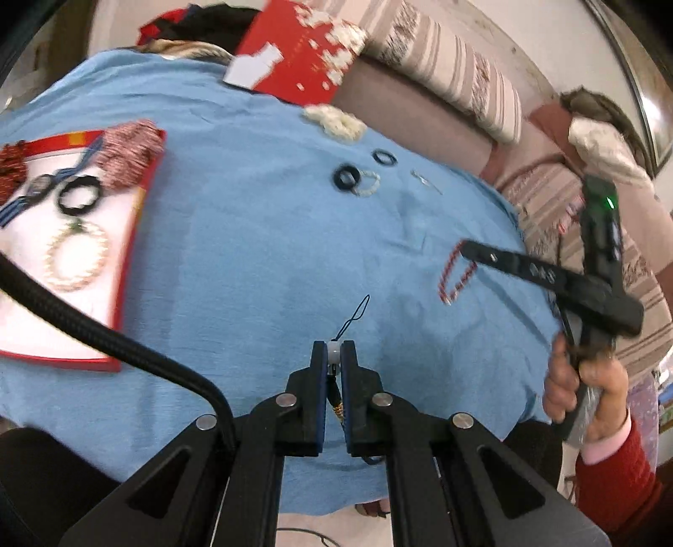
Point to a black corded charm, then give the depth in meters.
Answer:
(335, 351), 0.116 meters

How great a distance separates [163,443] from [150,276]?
0.411 feet

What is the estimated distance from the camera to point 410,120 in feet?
1.923

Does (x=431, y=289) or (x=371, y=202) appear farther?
(x=371, y=202)

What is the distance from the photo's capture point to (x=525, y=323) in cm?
39.3

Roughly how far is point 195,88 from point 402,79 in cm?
49.9

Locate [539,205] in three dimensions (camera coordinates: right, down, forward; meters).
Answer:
(0.670, -0.248, 0.618)

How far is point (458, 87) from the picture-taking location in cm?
48.0

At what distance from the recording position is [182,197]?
22.0cm

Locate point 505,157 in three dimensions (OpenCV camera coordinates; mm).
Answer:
(596, -435, 678)

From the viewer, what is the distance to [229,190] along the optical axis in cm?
25.2

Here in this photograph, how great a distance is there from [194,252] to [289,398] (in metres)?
0.170

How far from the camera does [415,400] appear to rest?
0.217 metres

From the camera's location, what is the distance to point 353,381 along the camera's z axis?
9.1 cm

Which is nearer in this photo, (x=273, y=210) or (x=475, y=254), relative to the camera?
(x=475, y=254)

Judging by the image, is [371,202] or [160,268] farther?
[371,202]

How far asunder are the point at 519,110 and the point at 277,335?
3.250 feet

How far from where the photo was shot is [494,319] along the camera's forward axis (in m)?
0.351
